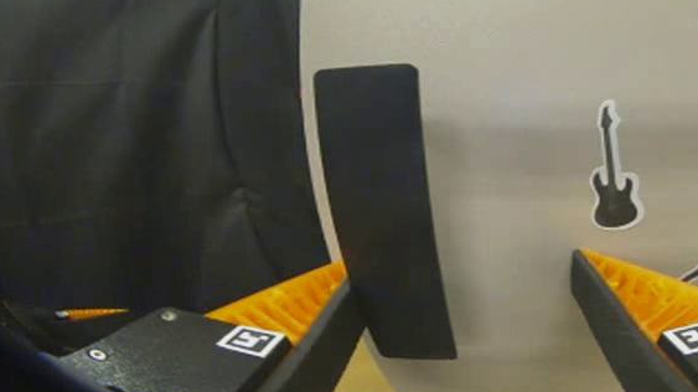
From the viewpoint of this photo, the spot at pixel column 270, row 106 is 978 mm away.
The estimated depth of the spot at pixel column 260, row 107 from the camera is 980 mm.
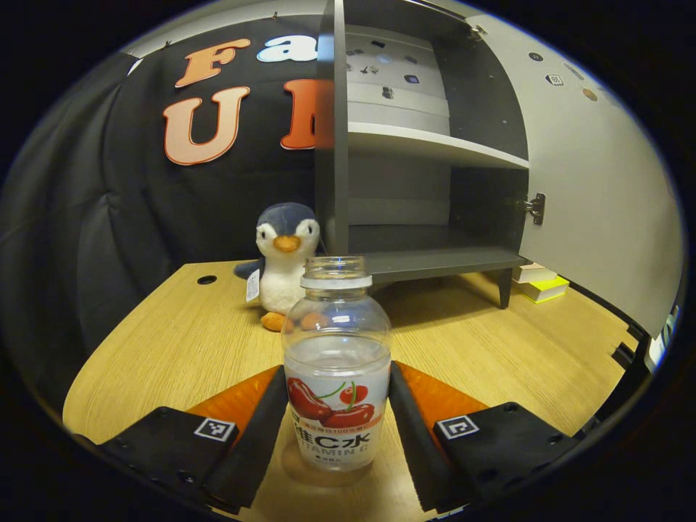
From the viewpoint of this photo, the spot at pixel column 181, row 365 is 247 mm away.
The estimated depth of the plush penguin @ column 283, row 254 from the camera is 319 mm.
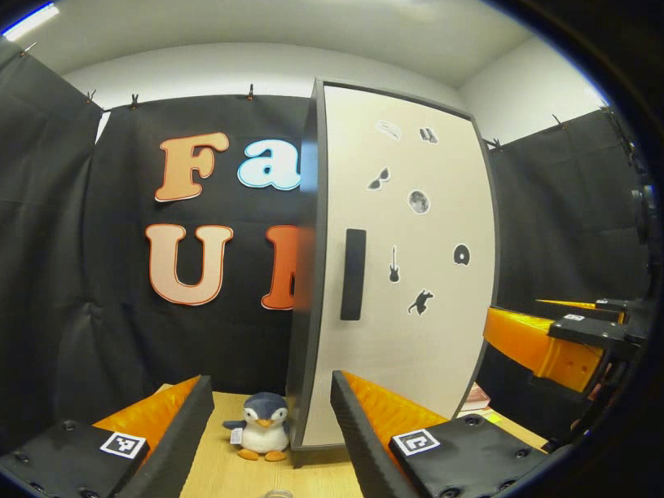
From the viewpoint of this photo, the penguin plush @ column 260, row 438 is 419 mm away.
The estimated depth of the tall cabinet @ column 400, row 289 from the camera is 400 mm.
